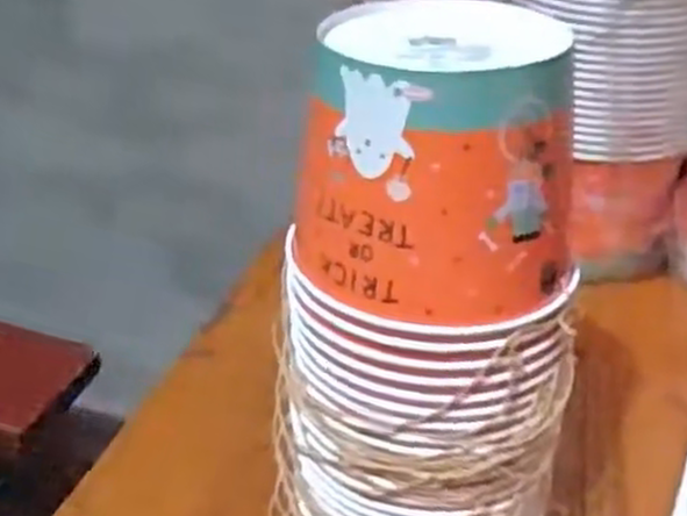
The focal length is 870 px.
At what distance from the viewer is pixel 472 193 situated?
427 millimetres

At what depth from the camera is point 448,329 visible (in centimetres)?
45.7

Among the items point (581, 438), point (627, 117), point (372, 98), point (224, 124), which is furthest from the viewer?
point (224, 124)

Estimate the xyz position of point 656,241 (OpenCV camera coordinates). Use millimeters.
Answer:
(283, -18, 836)

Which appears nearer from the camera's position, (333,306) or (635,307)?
(333,306)

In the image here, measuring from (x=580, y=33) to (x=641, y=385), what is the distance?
0.287 m

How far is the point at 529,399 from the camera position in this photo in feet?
1.629

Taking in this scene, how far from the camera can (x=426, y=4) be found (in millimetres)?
510

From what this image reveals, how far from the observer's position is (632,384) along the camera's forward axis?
0.726 metres

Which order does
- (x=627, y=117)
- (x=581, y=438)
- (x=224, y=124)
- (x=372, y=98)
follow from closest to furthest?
(x=372, y=98), (x=581, y=438), (x=627, y=117), (x=224, y=124)

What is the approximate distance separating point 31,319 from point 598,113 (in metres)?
0.876

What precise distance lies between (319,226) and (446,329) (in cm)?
8.6

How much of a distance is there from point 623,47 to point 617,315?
233 mm

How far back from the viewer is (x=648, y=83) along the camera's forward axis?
0.728 m

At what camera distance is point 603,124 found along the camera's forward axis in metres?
0.751

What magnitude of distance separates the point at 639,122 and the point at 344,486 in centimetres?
39.9

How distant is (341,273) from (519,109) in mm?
126

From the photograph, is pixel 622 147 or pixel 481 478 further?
pixel 622 147

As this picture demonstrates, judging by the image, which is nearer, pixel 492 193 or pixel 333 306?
pixel 492 193

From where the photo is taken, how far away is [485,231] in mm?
438

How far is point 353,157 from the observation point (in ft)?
1.449

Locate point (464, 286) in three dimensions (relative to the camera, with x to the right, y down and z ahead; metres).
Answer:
(0.059, 0.013, 0.443)

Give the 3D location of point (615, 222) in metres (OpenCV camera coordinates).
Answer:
(0.235, -0.033, 0.794)
